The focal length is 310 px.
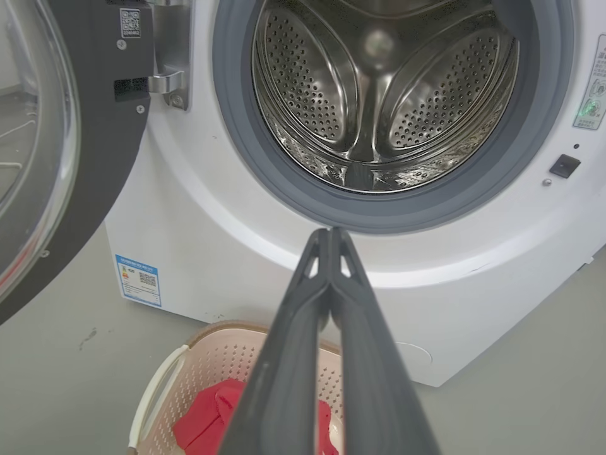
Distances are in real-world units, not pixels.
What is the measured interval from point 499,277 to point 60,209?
439mm

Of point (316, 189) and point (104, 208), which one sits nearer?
point (104, 208)

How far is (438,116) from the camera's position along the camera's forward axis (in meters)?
0.66

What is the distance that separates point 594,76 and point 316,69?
0.52 metres

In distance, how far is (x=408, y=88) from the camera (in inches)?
24.98

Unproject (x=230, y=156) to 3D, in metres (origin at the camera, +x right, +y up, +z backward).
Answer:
(-0.085, 0.084, -0.377)

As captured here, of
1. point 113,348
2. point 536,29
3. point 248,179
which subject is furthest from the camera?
point 113,348

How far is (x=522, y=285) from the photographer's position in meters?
0.38

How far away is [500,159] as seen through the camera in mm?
307

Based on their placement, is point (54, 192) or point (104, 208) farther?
point (104, 208)

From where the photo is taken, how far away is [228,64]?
0.31 metres

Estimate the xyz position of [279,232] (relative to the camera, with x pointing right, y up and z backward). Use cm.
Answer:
(-3.1, -0.7, -43.2)

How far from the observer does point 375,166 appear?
2.415 feet

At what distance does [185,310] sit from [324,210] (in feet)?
1.07

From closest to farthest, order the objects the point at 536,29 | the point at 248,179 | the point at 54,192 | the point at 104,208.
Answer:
the point at 54,192
the point at 536,29
the point at 104,208
the point at 248,179

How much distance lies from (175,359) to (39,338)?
286 mm

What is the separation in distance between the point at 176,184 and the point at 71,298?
13.85 inches

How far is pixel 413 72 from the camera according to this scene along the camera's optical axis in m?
0.61

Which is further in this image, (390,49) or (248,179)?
(390,49)

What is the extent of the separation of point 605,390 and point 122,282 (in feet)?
3.53

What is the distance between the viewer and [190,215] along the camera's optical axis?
16.48 inches

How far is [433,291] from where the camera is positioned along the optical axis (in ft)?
1.35

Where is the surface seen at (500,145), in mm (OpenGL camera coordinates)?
(214, 90, -314)
